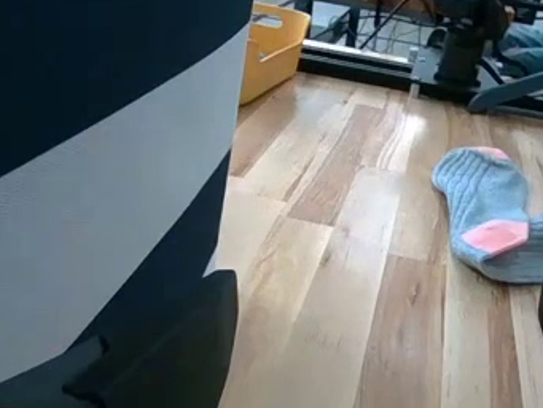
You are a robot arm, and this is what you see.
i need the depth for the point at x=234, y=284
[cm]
11
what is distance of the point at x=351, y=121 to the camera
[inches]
24
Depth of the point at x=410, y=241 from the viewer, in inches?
16
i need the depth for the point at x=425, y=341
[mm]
300
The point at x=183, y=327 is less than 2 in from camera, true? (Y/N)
N
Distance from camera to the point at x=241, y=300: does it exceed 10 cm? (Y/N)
Y
